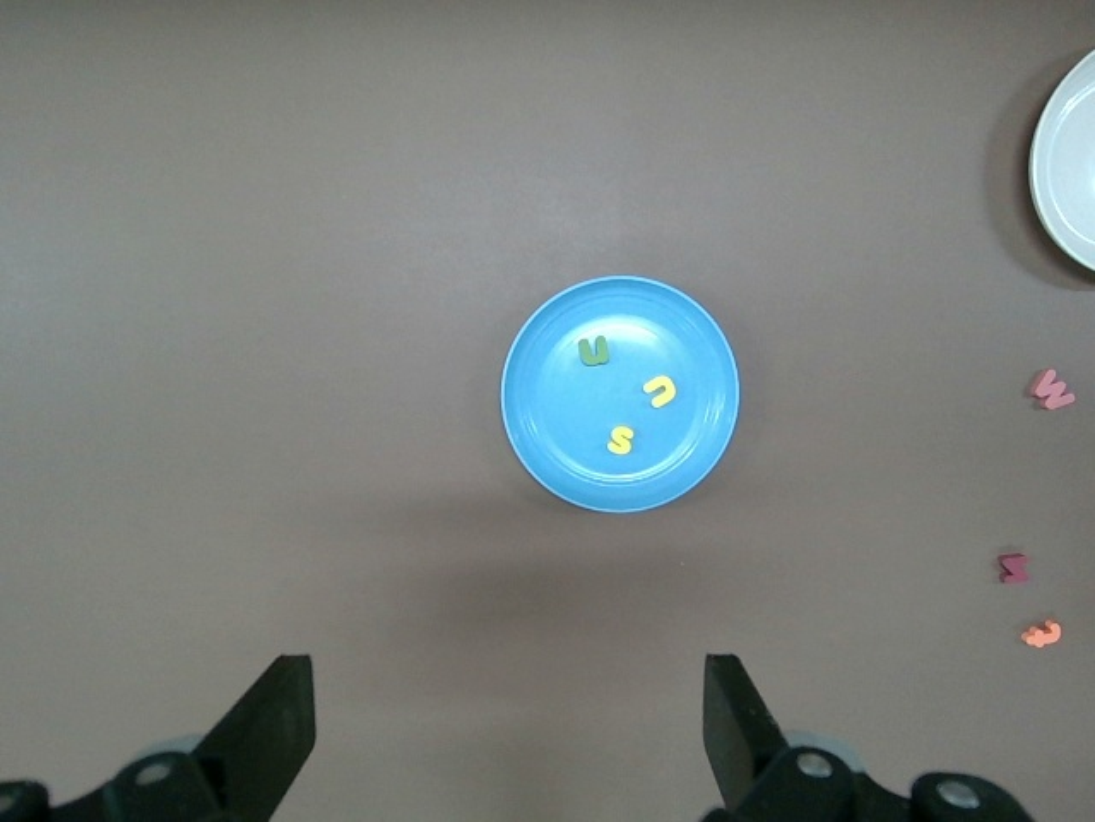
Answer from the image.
Can you estimate how wide the blue plate located at (x=621, y=369) actually is in cm? Reply in plain English. Answer: Maybe 19.7 centimetres.
